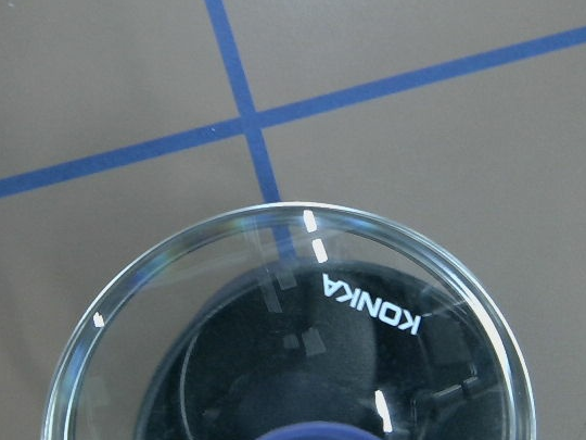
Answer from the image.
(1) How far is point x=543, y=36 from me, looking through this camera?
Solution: Estimated at 32.0 centimetres.
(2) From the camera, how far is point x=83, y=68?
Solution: Depth: 28.7 centimetres.
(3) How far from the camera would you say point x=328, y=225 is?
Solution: It's about 22.4 centimetres away.
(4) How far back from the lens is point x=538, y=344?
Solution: 32.5 centimetres.
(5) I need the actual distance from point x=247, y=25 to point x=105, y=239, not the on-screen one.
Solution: approx 15.2 centimetres
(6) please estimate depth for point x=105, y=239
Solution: It's 29.1 centimetres away.
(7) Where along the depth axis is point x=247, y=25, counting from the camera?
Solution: Estimated at 29.8 centimetres.
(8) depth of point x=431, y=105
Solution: I'd say 31.3 centimetres.
